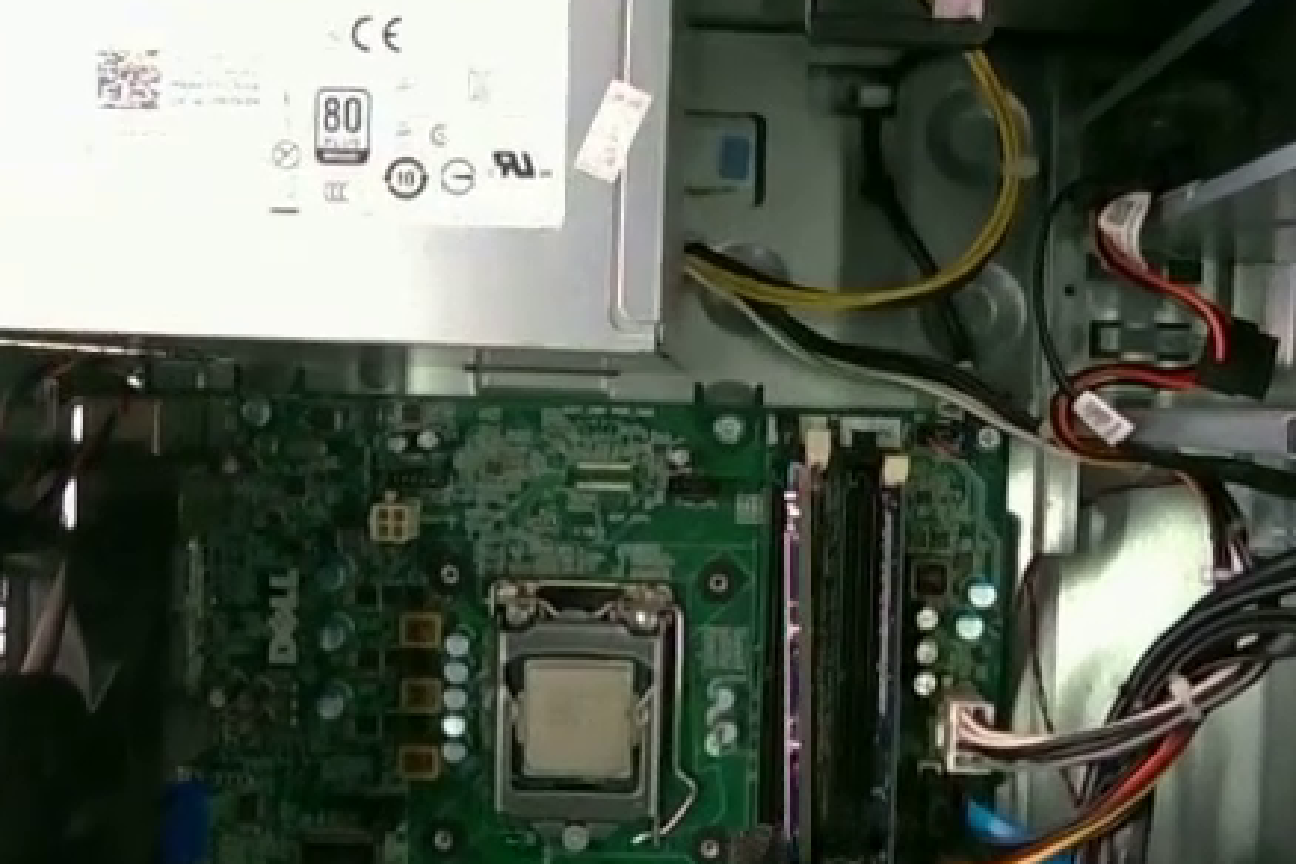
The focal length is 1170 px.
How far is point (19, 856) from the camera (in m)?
0.223
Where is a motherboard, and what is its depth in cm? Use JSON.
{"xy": [486, 687], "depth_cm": 32.5}
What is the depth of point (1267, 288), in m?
0.336
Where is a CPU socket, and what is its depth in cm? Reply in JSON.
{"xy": [578, 643], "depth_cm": 32.2}
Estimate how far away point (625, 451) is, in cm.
32.8
